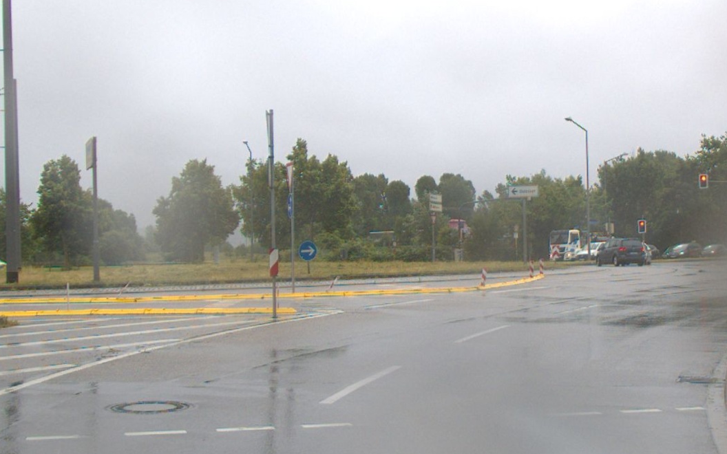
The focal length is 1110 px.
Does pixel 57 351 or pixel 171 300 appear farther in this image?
pixel 171 300

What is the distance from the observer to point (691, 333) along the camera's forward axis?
55.3ft

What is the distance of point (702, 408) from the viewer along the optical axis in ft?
33.0

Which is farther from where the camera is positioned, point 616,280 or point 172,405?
point 616,280

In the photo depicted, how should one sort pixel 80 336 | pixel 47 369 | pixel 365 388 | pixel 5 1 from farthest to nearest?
pixel 5 1
pixel 80 336
pixel 47 369
pixel 365 388

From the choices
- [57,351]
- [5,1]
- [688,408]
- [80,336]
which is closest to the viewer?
[688,408]

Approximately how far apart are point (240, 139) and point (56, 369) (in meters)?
8.39

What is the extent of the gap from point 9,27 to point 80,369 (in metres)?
24.8

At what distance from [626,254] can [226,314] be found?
47182 millimetres

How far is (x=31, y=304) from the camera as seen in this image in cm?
2659

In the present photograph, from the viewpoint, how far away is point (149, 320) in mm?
20583

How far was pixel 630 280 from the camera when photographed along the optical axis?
32.6m

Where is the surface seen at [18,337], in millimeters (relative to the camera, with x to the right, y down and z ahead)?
(-5258, 1614, 17543)

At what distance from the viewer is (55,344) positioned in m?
16.2

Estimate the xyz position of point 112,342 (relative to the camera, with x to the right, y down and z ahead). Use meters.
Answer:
(-3.60, 1.60, 16.39)

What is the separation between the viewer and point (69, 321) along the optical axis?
20118 millimetres

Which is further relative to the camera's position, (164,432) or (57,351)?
(57,351)

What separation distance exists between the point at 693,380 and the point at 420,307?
11.5 metres

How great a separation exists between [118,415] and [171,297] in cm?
1721

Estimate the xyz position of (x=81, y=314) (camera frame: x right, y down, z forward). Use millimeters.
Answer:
(-5396, 1618, 21949)

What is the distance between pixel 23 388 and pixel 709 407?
22.3ft

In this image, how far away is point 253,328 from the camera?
60.8 ft

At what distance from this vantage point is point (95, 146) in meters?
32.6
